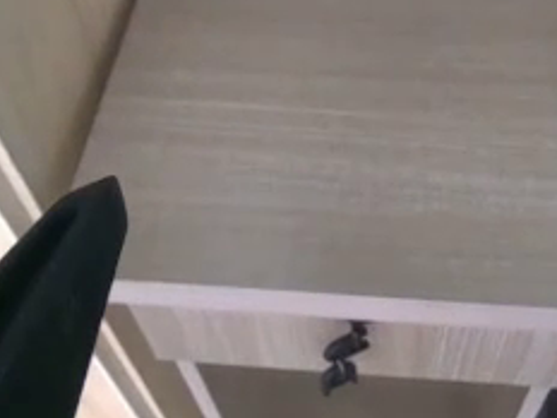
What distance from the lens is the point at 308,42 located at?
21.24 inches

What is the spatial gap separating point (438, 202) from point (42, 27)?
9.56 inches

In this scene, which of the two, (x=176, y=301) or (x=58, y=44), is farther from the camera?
(x=58, y=44)

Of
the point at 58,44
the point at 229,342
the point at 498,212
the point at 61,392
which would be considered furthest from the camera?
the point at 229,342

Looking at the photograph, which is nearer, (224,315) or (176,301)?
(176,301)

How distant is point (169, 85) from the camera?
1.718 ft

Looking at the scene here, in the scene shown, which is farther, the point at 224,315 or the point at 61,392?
the point at 224,315

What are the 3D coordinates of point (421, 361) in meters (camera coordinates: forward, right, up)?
(0.524, 0.094, -0.101)

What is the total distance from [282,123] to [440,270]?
138 mm

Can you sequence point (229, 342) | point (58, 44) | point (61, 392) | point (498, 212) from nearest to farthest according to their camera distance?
point (61, 392) → point (498, 212) → point (58, 44) → point (229, 342)

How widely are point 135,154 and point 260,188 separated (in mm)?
79

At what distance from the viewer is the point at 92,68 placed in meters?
0.533

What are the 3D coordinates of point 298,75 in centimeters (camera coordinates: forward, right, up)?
(52.2, 1.3, 8.4)

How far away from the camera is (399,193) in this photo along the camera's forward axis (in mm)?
462

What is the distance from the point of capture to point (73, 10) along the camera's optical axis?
1.647ft

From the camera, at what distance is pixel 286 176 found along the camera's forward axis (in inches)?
18.71

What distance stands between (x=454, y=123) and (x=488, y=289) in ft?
0.385

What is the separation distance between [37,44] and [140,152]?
0.082 meters

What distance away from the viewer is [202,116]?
1.662 feet

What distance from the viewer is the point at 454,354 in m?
0.507

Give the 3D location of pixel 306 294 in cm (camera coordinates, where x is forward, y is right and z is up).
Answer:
(42.8, 1.4, -4.6)

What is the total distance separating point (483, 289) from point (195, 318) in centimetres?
18.3

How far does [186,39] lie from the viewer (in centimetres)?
54.7
